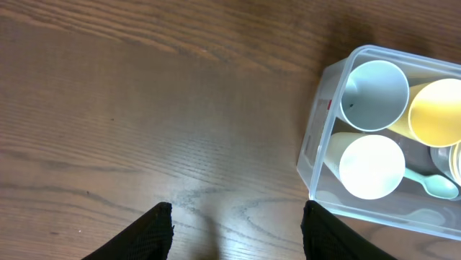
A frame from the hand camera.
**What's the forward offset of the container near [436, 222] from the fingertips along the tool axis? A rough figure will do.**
Roughly 15 cm.

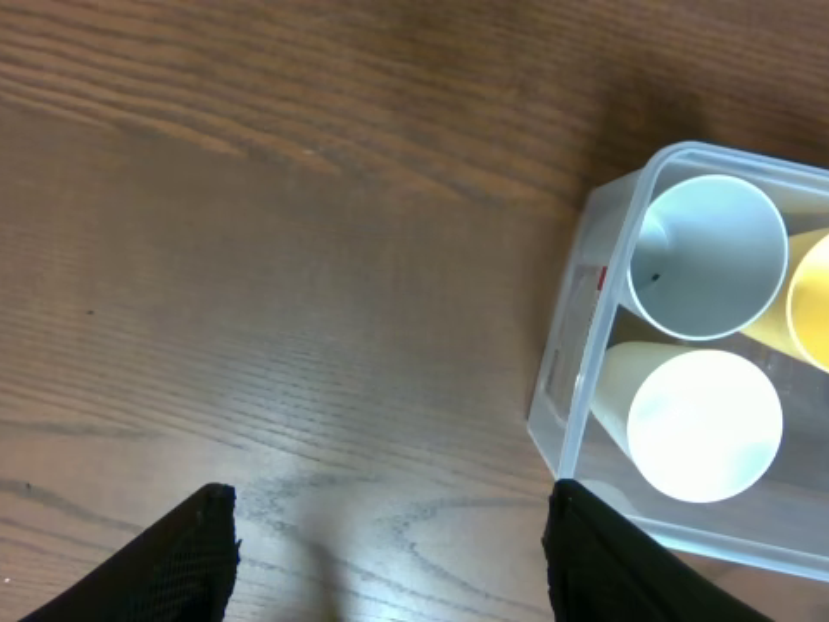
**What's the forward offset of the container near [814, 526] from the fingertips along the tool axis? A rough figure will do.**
Roughly 20 cm.

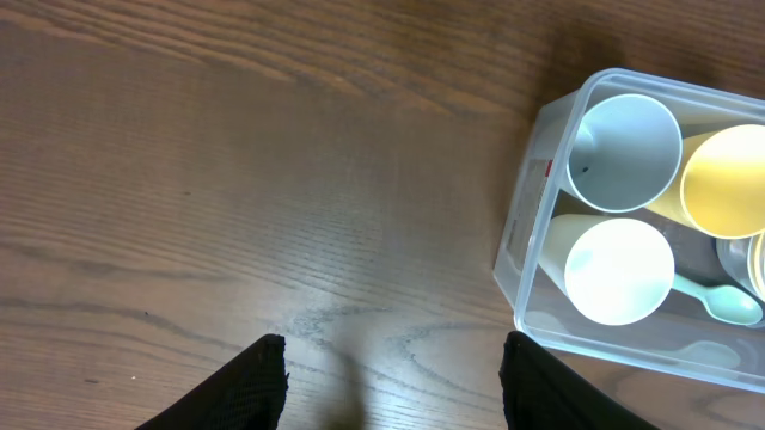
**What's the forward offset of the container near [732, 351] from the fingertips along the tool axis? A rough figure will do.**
Roughly 20 cm.

